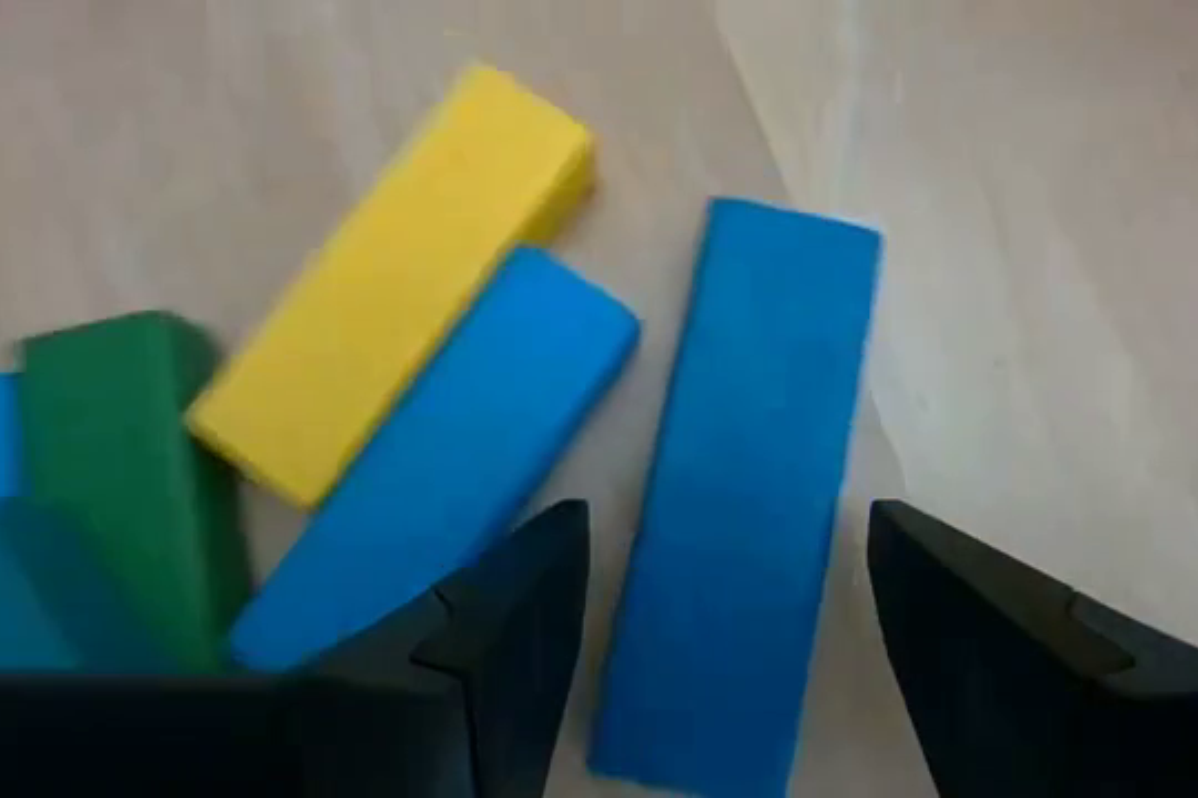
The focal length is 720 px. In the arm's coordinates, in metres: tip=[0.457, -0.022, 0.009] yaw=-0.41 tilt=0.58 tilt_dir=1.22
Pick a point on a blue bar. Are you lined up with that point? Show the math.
Blue bar: at (746, 446)
Where the gripper would land: (731, 524)
Gap right in the picture ≈ 0.002 m
Gap up in the picture ≈ 0.012 m
Picture right, in the arm's axes = (cos(yaw), sin(yaw)) = (cos(-0.41), sin(-0.41)) = (0.917, -0.399)
Picture up, in the arm's axes = (-sin(yaw), cos(yaw)) = (0.399, 0.917)
Move = gap right * picture right + gap up * picture up = 0.002 * (0.917, -0.399) + 0.012 * (0.399, 0.917) = (0.007, 0.010) m
New position = tip + move = (0.457, -0.022) + (0.007, 0.010) = (0.464, -0.012) m
Distance to move = sqrt(0.007^2 + 0.010^2) = 0.012 m
Lined up (within 0.02 m)? 0.012 < 0.02, so yes
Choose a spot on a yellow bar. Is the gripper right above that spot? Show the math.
Yellow bar: at (393, 275)
Where the gripper would land: (731, 524)
Gap right in the picture ≈ -0.053 m
Gap up in the picture ≈ 0.038 m
Picture right, in the arm's axes = (cos(yaw), sin(yaw)) = (cos(-0.41), sin(-0.41)) = (0.917, -0.399)
Picture up, in the arm's axes = (-sin(yaw), cos(yaw)) = (0.399, 0.917)
Move = gap right * picture right + gap up * picture up = -0.053 * (0.917, -0.399) + 0.038 * (0.399, 0.917) = (-0.033, 0.056) m
New position = tip + move = (0.457, -0.022) + (-0.033, 0.056) = (0.424, 0.034) m
Distance to move = sqrt((-0.033)^2 + 0.056^2) = 0.065 m
Lined up (within 0.02 m)? 0.065 >= 0.02, so no
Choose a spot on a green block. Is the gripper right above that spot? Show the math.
Green block: at (127, 475)
Where the gripper would land: (731, 524)
Gap right in the picture ≈ -0.089 m
Gap up in the picture ≈ 0.007 m
Picture right, in the arm's axes = (cos(yaw), sin(yaw)) = (cos(-0.41), sin(-0.41)) = (0.917, -0.399)
Picture up, in the arm's axes = (-sin(yaw), cos(yaw)) = (0.399, 0.917)
Move = gap right * picture right + gap up * picture up = -0.089 * (0.917, -0.399) + 0.007 * (0.399, 0.917) = (-0.079, 0.042) m
New position = tip + move = (0.457, -0.022) + (-0.079, 0.042) = (0.378, 0.020) m
Distance to move = sqrt((-0.079)^2 + 0.042^2) = 0.089 m
Lined up (within 0.02 m)? 0.089 >= 0.02, so no
